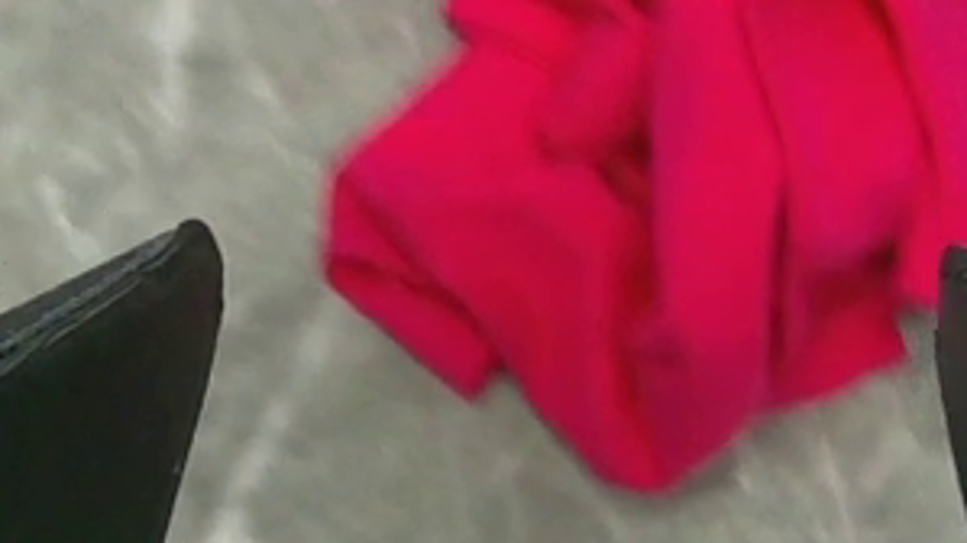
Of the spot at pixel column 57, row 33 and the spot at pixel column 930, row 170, the spot at pixel column 930, row 170 is higher.
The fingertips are 8.8 inches off the table.
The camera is 13.9 inches above the table.
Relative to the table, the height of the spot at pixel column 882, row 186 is 3.2 inches.
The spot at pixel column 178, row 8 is 0.0 inches above the table.
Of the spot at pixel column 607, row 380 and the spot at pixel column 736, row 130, the spot at pixel column 607, row 380 is lower.
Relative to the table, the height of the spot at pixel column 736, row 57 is 3.6 inches.
